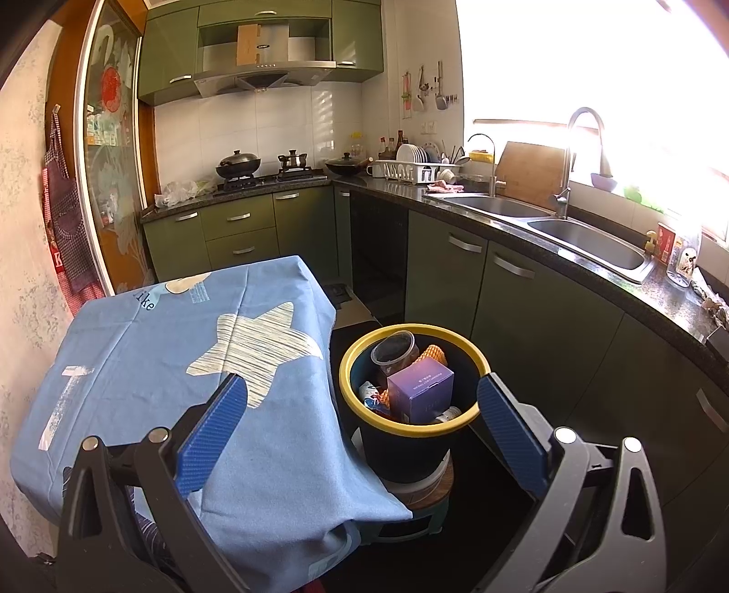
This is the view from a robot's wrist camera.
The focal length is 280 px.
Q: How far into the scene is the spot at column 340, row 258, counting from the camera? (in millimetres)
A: 1884 mm.
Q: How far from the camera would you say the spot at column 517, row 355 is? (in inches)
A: 25.1 in.
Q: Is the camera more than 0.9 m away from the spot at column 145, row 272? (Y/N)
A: Y.
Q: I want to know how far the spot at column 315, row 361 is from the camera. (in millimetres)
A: 368 mm.
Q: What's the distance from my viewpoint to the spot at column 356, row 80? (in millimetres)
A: 1754 mm.
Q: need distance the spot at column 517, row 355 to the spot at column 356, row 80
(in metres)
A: 2.245 m.
